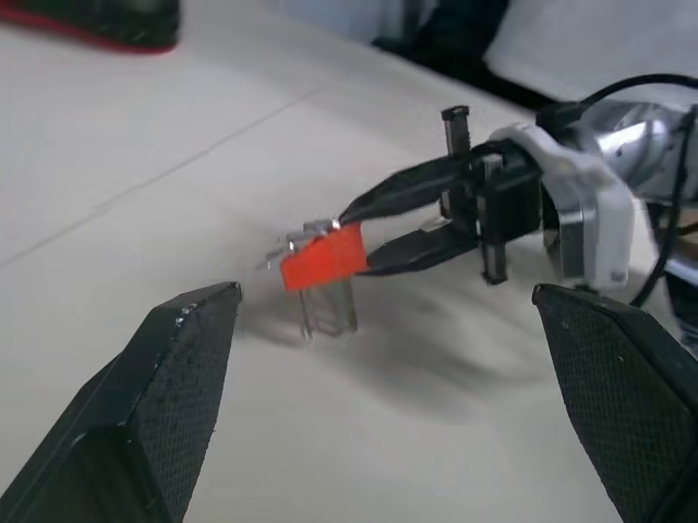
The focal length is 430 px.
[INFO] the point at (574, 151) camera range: 187 mm
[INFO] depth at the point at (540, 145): 190 mm
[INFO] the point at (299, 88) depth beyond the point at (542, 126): 257 mm
